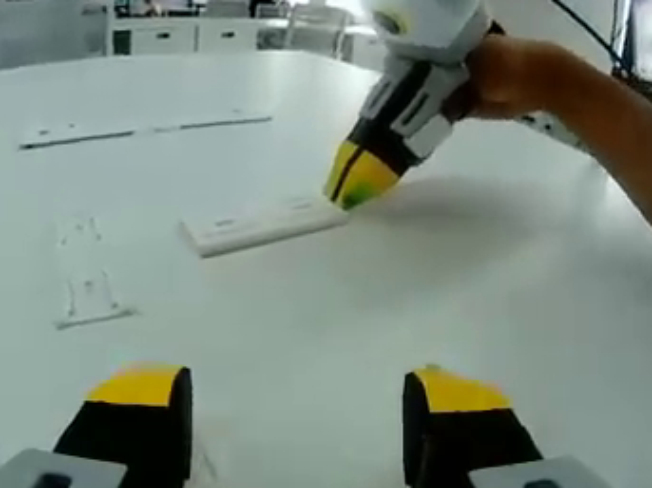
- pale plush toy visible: 0
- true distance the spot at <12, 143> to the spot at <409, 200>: 0.380 meters
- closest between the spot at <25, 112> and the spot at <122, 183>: the spot at <122, 183>
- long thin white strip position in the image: <147, 124>
